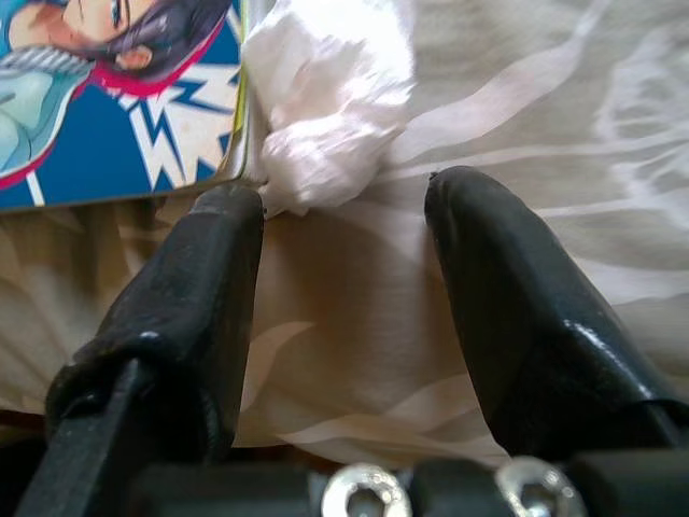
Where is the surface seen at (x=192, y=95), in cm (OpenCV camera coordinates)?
(-3.6, -3.8, 10.3)

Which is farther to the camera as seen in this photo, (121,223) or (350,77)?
(121,223)

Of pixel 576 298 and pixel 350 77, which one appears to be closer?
pixel 576 298

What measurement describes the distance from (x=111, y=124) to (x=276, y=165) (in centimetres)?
5.0

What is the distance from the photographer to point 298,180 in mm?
90

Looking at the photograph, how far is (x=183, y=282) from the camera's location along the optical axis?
0.059 metres

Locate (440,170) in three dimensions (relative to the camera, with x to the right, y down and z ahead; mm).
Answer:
(23, -20, 102)

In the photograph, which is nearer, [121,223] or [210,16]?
[210,16]

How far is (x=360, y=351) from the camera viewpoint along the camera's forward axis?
0.113 m

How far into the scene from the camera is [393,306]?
0.358 ft

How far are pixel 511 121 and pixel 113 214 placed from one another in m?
0.111

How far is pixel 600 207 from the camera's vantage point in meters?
0.098

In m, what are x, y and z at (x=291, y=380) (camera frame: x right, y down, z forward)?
(-0.014, 0.036, 0.121)

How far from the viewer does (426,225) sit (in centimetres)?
10.5

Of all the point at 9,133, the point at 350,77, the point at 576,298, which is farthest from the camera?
the point at 9,133

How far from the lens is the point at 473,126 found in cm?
10.2

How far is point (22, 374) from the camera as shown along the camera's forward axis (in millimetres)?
143

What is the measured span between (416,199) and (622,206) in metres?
0.046

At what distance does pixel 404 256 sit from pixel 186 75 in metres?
0.069

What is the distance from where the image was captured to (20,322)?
0.441 ft

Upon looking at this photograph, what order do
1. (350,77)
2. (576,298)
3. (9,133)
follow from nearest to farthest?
(576,298)
(350,77)
(9,133)

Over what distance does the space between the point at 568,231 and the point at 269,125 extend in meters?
0.074

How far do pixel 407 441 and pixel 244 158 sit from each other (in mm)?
87
